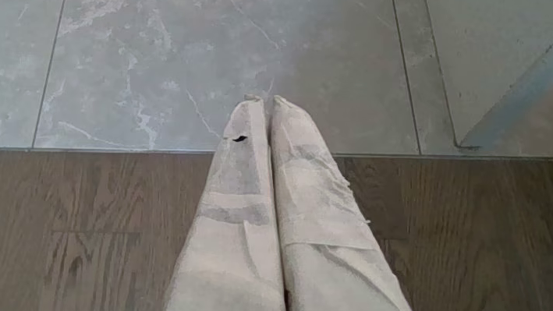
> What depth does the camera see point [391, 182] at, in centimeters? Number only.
80.7
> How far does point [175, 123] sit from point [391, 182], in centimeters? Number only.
35.2
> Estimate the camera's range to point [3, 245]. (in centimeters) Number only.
68.9
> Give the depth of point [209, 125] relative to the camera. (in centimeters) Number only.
81.1
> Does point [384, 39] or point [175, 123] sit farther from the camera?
point [384, 39]
